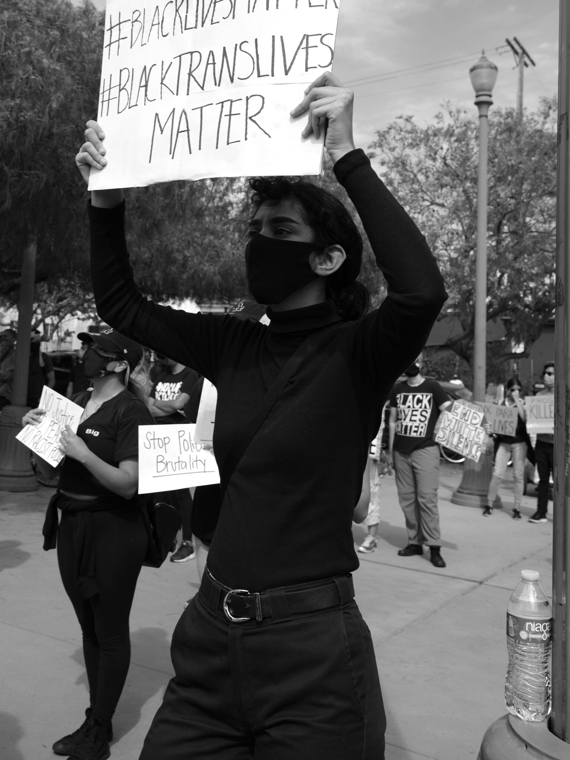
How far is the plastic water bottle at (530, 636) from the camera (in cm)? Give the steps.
Opposite edges: (530, 569), (528, 721)
Real span ~ 36.8 cm
Span in the image = sqrt((530 - 528)**2 + (721 - 569)**2) = 152 px
Focal length ~ 830 px
Distance = focal length * real span / span in the image = 830 * 36.8 / 152 = 200.9 cm
